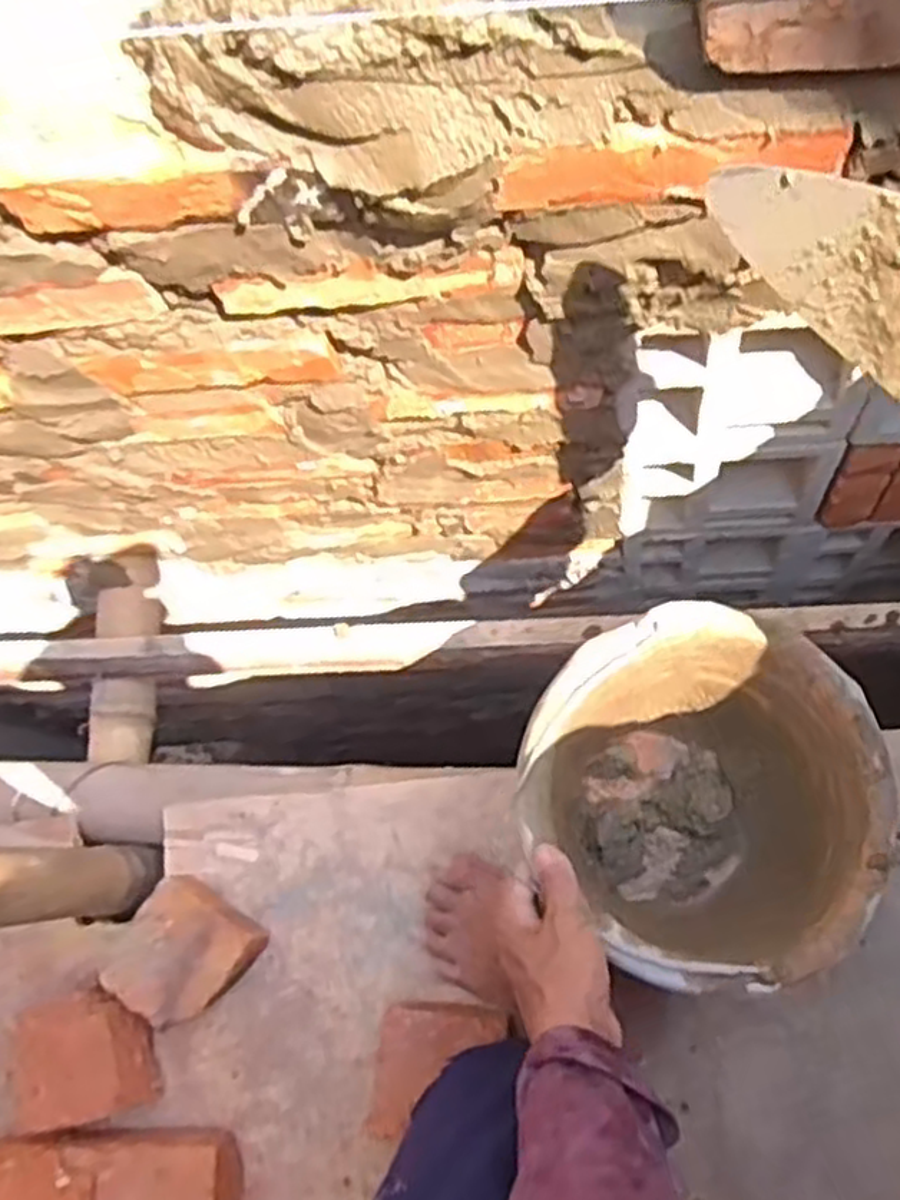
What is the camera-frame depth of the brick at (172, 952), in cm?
78.8
